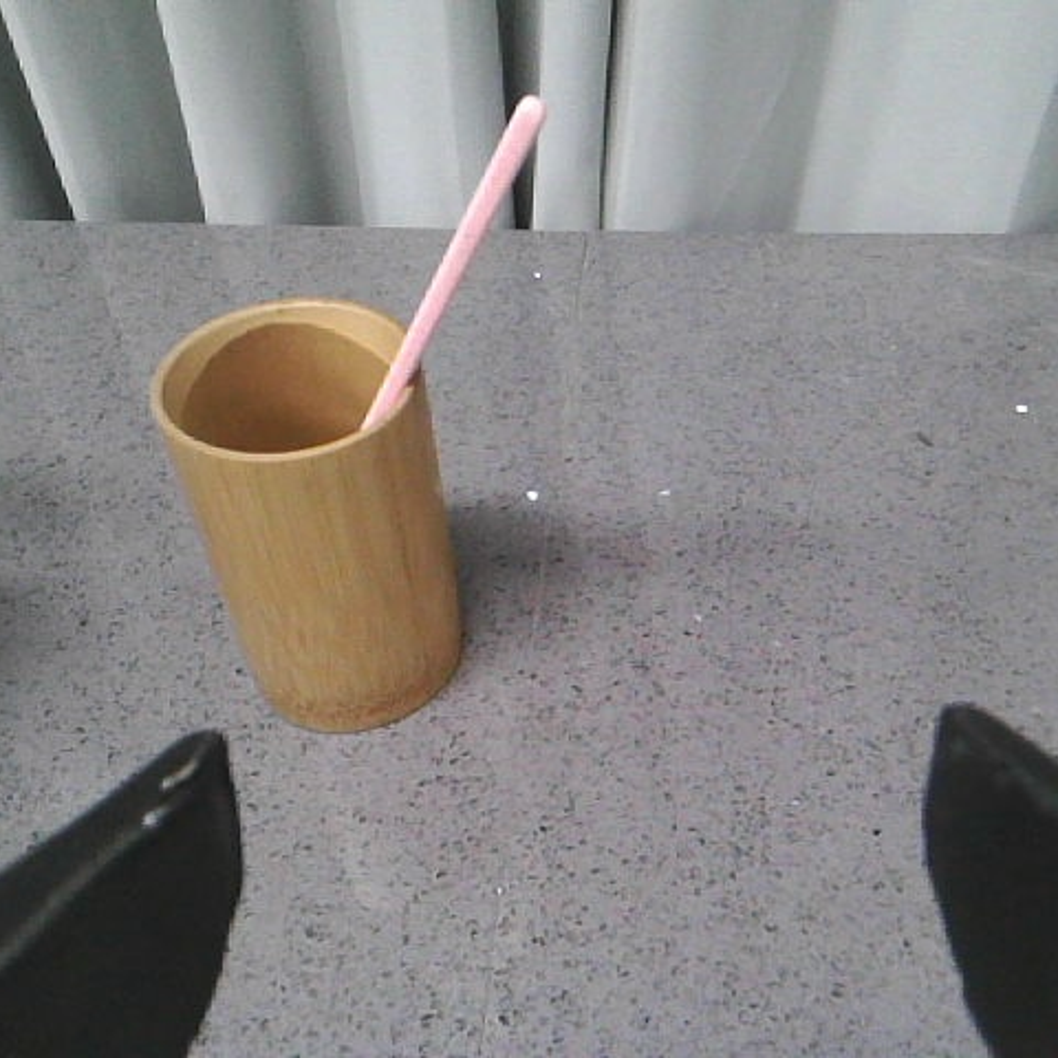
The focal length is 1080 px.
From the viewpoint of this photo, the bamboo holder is 31 centimetres away.
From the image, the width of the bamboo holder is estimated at 7 centimetres.
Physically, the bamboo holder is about 15 centimetres in length.
